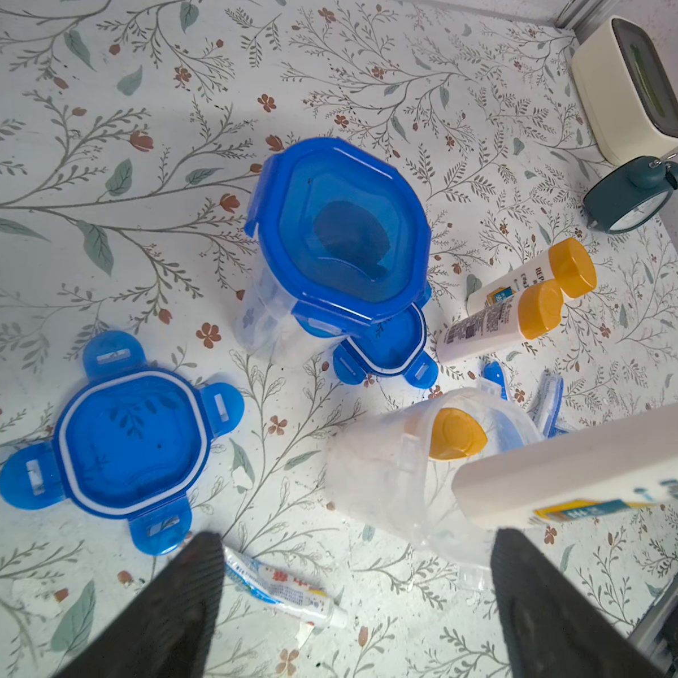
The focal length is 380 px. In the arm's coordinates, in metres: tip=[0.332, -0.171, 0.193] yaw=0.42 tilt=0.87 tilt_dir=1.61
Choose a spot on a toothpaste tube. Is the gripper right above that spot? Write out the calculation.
Toothpaste tube: at (279, 587)
Where the gripper would land: (256, 498)
Gap right in the image ≈ 0.018 m
Gap up in the image ≈ -0.051 m
Image right, in the arm's axes = (cos(yaw), sin(yaw)) = (cos(0.42), sin(0.42)) = (0.913, 0.408)
Image up, in the arm's axes = (-sin(yaw), cos(yaw)) = (-0.408, 0.913)
Move = gap right * image right + gap up * image up = 0.018 * (0.913, 0.408) + (-0.051) * (-0.408, 0.913) = (0.037, -0.039) m
Goal = tip + move = (0.332, -0.171) + (0.037, -0.039) = (0.369, -0.210) m
Distance to move = sqrt(0.037^2 + (-0.039)^2) = 0.054 m
Lined up (within 0.02 m)? 0.054 >= 0.02, so no
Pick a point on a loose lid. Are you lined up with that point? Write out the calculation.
Loose lid: at (128, 434)
Where the gripper would land: (256, 498)
Gap right in the image ≈ -0.081 m
Gap up in the image ≈ 0.036 m
Image right, in the arm's axes = (cos(yaw), sin(yaw)) = (cos(0.42), sin(0.42)) = (0.913, 0.408)
Image up, in the arm's axes = (-sin(yaw), cos(yaw)) = (-0.408, 0.913)
Move = gap right * image right + gap up * image up = -0.081 * (0.913, 0.408) + 0.036 * (-0.408, 0.913) = (-0.089, 0.000) m
Goal = tip + move = (0.332, -0.171) + (-0.089, 0.000) = (0.243, -0.171) m
Distance to move = sqrt((-0.089)^2 + 0.000^2) = 0.089 m
Lined up (within 0.02 m)? 0.089 >= 0.02, so no
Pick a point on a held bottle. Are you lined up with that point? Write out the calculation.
Held bottle: at (615, 452)
Where the gripper would land: (256, 498)
Gap right in the image ≈ 0.075 m
Gap up in the image ≈ 0.023 m
Image right, in the arm's axes = (cos(yaw), sin(yaw)) = (cos(0.42), sin(0.42)) = (0.913, 0.408)
Image up, in the arm's axes = (-sin(yaw), cos(yaw)) = (-0.408, 0.913)
Move = gap right * image right + gap up * image up = 0.075 * (0.913, 0.408) + 0.023 * (-0.408, 0.913) = (0.059, 0.052) m
Goal = tip + move = (0.332, -0.171) + (0.059, 0.052) = (0.391, -0.119) m
Distance to move = sqrt(0.059^2 + 0.052^2) = 0.079 m
Lined up (within 0.02 m)? 0.079 >= 0.02, so no
